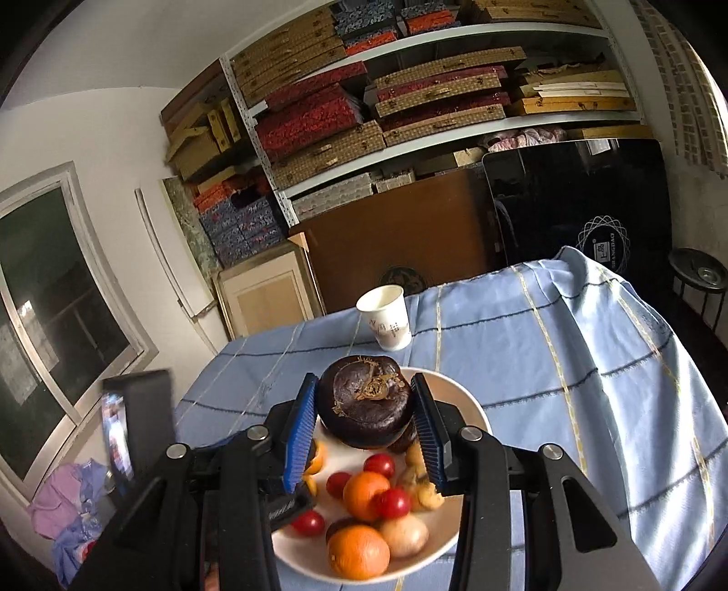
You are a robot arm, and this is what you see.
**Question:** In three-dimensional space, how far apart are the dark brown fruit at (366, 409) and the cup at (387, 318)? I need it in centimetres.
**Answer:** 30.6 centimetres

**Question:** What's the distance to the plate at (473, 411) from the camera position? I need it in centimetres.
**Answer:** 24.6 centimetres

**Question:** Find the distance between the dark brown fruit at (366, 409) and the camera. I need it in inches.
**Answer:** 4.0 inches

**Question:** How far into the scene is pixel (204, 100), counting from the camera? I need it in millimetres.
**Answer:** 1105 millimetres

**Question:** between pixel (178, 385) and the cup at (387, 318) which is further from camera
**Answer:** pixel (178, 385)

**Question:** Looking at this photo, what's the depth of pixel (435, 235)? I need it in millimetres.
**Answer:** 1149 millimetres

